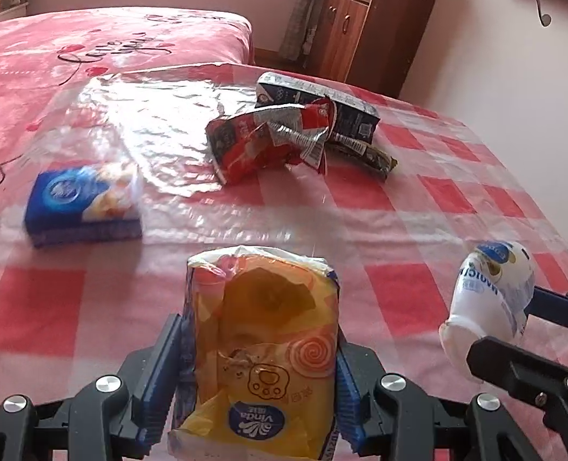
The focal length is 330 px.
Prompt: How far apart, point to point, are the spot seen at <259, 359> and the red wrapper seen at <267, 138>? Give it in m. A rough figure will do. Answer in a sentence.
Response: distance from the spot seen at <259, 359> to the red wrapper seen at <267, 138> is roughly 0.19 m

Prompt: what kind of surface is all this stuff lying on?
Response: a red and white checked covering

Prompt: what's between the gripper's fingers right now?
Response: a shiny plastic-wrapped packet with a yellow-orange front is between them.

Prompt: Is the spot seen at <13, 62> at a shallower depth than the checked table seen at <446, 219>? (yes/no)
Response: no

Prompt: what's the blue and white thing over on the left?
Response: it looks like a small box-shaped pack with a shiny surface.

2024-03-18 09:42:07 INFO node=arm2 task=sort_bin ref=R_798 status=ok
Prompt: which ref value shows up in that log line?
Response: the ref value is R_798.

Prompt: For this image, determine the depth of the blue tissue pack seen at <85, 205>. Give it in m. A rough figure will do. Answer in a sentence.
Response: The distance from the camera to the blue tissue pack seen at <85, 205> is 0.16 m.

Prompt: Depth to the white bottle seen at <492, 297>, please. Give it in m. A rough figure will do. Answer in a sentence.
Response: In camera coordinates, the white bottle seen at <492, 297> has a depth of 0.13 m.

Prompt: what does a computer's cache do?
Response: it keeps recently or often used data close by so it can be fetched faster.

